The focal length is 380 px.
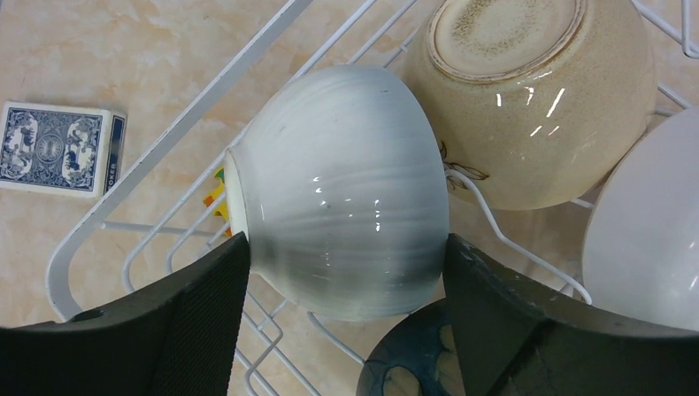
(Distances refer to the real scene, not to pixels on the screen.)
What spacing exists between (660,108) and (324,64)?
0.217 meters

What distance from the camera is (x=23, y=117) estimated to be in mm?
276

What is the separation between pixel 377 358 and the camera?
0.170 m

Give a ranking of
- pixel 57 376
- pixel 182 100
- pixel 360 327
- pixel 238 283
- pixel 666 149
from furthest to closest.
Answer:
1. pixel 182 100
2. pixel 360 327
3. pixel 666 149
4. pixel 238 283
5. pixel 57 376

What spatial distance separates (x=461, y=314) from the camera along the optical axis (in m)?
0.124

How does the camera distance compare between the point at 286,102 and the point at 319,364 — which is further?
the point at 319,364

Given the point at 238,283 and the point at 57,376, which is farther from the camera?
the point at 238,283

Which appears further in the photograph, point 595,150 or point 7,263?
point 7,263

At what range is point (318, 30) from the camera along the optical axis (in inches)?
10.63

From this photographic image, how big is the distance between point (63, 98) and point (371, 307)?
303mm

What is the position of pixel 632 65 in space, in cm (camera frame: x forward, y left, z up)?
(14.2, -10.6, 5.0)

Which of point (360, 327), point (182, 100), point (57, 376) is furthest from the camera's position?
point (182, 100)

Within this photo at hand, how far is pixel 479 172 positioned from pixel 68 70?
318 millimetres

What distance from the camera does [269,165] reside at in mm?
134

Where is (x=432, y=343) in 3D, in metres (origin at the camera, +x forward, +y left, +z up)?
(0.154, -0.033, -0.058)

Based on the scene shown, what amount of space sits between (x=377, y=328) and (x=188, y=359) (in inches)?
7.13

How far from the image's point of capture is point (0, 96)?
0.988 ft

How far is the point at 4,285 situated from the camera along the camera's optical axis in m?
0.291

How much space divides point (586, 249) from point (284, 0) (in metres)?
0.249

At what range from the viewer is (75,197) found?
0.269 metres

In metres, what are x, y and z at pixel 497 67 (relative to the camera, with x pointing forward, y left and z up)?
(0.145, -0.057, 0.050)

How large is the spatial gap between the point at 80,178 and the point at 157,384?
25.1 centimetres

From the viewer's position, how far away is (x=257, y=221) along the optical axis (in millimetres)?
134
